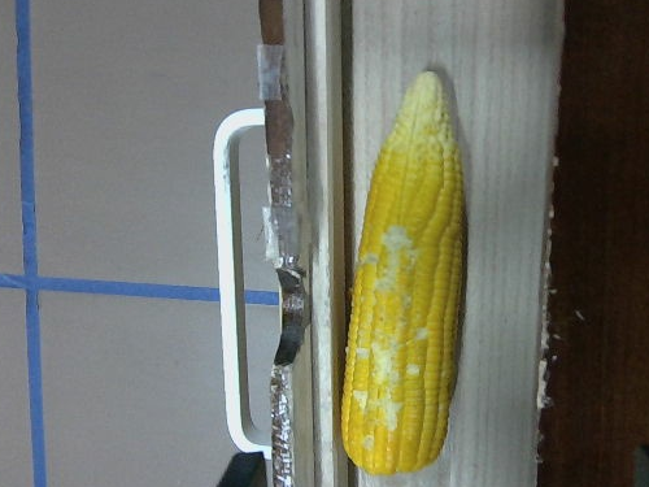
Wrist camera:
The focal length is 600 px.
Check this for me: is the corn narrower than 0.08 metres?
Yes
where is the white handle near (x=244, y=120) relative to the corn near (x=409, y=269) in camera left/right, up/down, forward/back terms? Measure in meters.
left: 0.076; up: 0.068; forward: 0.007
